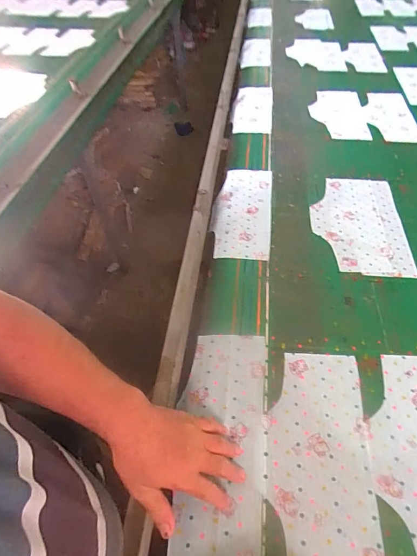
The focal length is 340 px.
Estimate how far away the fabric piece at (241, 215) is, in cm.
84.1
